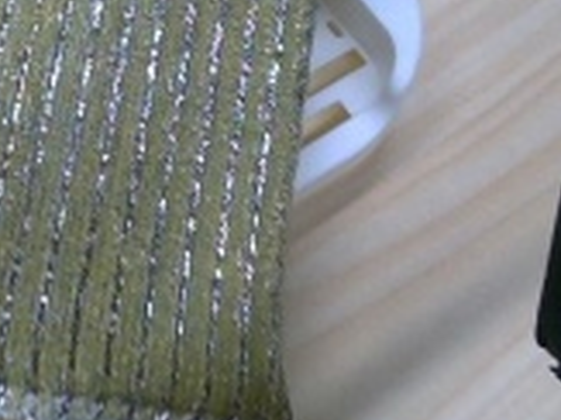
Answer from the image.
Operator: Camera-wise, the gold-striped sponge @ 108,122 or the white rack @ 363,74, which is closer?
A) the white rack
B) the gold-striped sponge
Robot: B
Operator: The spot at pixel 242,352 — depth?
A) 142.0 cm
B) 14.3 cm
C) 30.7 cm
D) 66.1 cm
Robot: B
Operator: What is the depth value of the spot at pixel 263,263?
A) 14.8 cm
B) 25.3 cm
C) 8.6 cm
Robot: A
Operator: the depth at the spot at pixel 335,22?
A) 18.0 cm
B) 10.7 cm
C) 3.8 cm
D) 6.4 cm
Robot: A
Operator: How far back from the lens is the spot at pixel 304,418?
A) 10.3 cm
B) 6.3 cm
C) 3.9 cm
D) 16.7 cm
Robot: D
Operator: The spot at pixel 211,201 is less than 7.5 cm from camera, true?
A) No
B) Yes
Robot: A
